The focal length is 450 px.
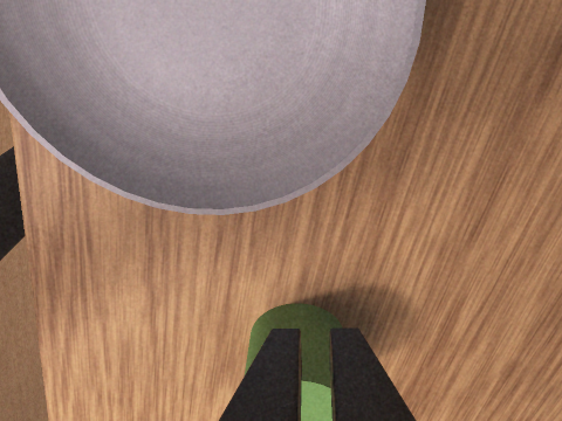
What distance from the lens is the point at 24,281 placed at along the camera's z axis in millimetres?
1502

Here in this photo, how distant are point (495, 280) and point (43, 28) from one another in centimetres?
25.7

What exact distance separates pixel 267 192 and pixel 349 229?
2.45 inches

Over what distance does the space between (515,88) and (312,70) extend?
0.310 ft

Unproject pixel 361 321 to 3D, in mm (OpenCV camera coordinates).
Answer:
(50, 68, 275)

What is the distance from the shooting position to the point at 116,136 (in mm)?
205

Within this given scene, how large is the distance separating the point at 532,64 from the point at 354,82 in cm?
8.3

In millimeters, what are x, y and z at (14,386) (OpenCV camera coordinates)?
(-1007, 669, 1765)

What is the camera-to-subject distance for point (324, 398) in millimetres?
227

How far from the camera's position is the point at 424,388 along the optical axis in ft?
0.994

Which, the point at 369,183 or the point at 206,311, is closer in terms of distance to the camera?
the point at 369,183

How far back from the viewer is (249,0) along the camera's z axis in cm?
18.5

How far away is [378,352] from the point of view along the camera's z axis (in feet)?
0.943

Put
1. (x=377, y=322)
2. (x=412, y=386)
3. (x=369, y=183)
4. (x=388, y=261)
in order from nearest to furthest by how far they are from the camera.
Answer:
(x=369, y=183) < (x=388, y=261) < (x=377, y=322) < (x=412, y=386)

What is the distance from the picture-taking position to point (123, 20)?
0.192 meters

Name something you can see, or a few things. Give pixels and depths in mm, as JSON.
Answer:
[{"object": "bowl", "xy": [198, 89], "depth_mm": 204}]

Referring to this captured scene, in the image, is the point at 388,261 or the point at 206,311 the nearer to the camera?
the point at 388,261

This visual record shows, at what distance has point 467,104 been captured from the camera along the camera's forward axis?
20.5 cm
